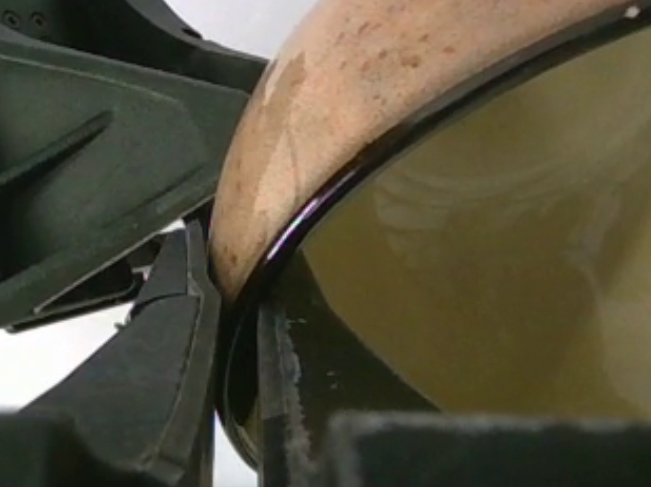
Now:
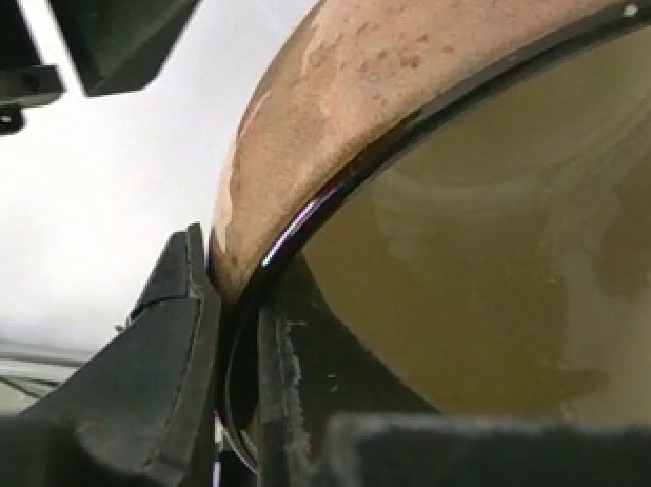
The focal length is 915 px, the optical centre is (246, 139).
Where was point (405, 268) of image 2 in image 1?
moved
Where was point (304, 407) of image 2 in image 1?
on the gripper
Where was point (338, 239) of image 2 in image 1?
moved
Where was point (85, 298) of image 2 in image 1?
out of view
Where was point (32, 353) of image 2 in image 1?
out of view
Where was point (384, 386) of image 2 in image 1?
on the gripper
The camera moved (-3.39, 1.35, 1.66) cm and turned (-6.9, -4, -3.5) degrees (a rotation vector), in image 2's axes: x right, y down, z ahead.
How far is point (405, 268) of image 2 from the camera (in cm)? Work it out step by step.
Same point in image 1: it moved, so can't triangulate
Estimated depth ≈ 17.0 cm
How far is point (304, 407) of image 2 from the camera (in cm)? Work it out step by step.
Same point in image 1: it moves with the camera, so can't triangulate
Estimated depth ≈ 7.7 cm
